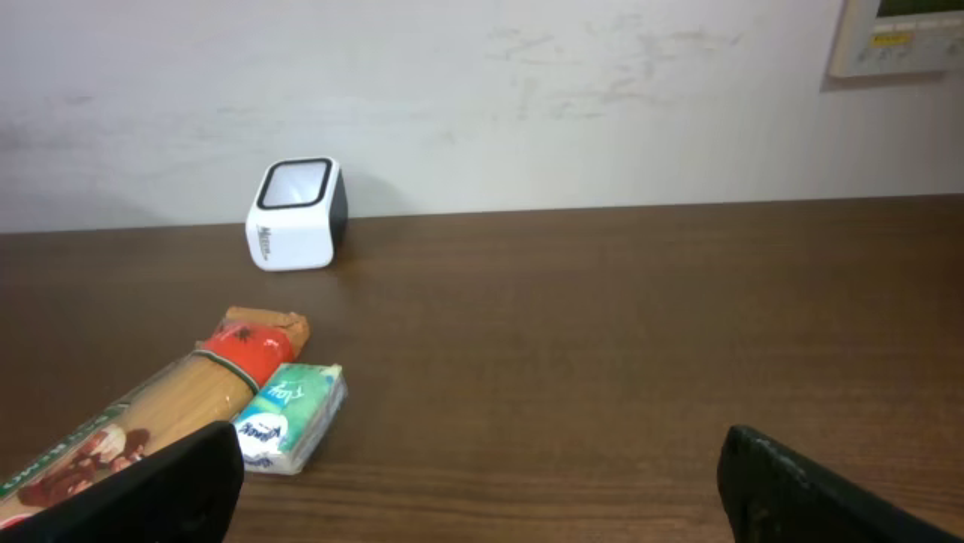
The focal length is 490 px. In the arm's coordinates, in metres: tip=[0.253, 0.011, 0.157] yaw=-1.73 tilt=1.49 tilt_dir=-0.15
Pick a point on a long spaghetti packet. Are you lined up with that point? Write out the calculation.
Long spaghetti packet: pixel (202, 389)
Going straight down, the gripper lands: below the picture
Gap right in the picture: about -0.198 m
Gap up in the picture: about 0.177 m
Picture right, in the arm's axes = (cos(yaw), sin(yaw)) = (cos(-1.73), sin(-1.73)) = (-0.159, -0.987)
Picture up, in the arm's axes = (-sin(yaw), cos(yaw)) = (0.987, -0.159)
Move = gap right * picture right + gap up * picture up = -0.198 * (-0.159, -0.987) + 0.177 * (0.987, -0.159) = (0.206, 0.167) m
Goal = tip + move = (0.253, 0.011) + (0.206, 0.167) = (0.459, 0.178) m
Distance to move = sqrt(0.206^2 + 0.167^2) = 0.265 m
Lined up (within 0.02 m)? 0.265 >= 0.02, so no
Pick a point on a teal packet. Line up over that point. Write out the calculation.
Teal packet: pixel (282, 423)
Going straight down, the gripper lands: below the picture
Gap right in the picture: about -0.133 m
Gap up in the picture: about 0.148 m
Picture right, in the arm's axes = (cos(yaw), sin(yaw)) = (cos(-1.73), sin(-1.73)) = (-0.159, -0.987)
Picture up, in the arm's axes = (-sin(yaw), cos(yaw)) = (0.987, -0.159)
Move = gap right * picture right + gap up * picture up = -0.133 * (-0.159, -0.987) + 0.148 * (0.987, -0.159) = (0.167, 0.108) m
Goal = tip + move = (0.253, 0.011) + (0.167, 0.108) = (0.420, 0.119) m
Distance to move = sqrt(0.167^2 + 0.108^2) = 0.199 m
Already lined up (within 0.02 m)? 0.199 >= 0.02, so no
